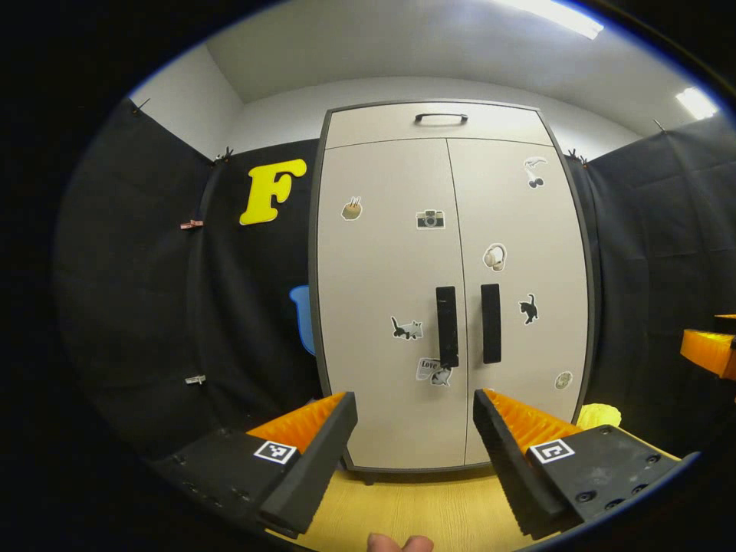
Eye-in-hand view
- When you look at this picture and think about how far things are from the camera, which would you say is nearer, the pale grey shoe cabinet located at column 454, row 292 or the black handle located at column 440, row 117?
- The pale grey shoe cabinet.
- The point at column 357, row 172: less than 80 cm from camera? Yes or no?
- Yes.
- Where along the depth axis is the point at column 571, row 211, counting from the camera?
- 34.0 cm.
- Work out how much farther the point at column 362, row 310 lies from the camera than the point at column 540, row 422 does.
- 34.0 cm.
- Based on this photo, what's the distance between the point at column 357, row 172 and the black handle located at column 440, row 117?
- 23.9 cm.
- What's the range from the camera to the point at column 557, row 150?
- 35.4 cm.
